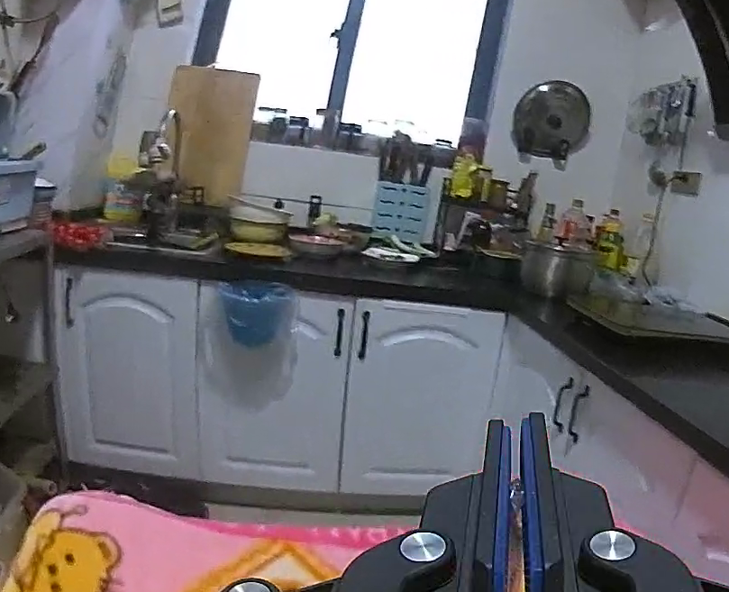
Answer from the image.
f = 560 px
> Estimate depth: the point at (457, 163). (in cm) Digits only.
185.8
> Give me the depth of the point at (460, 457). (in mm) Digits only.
1542
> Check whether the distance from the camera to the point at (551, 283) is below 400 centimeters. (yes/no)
Yes.
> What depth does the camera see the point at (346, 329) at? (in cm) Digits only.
143.5
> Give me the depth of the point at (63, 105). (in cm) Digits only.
148.0
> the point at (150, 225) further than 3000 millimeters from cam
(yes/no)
No.
